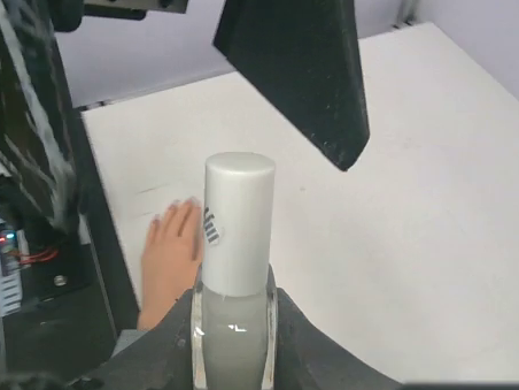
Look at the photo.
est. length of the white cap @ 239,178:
3.3 centimeters
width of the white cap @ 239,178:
1.6 centimeters
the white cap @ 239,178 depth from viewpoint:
9.6 centimeters
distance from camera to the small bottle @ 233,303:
10.5 centimeters
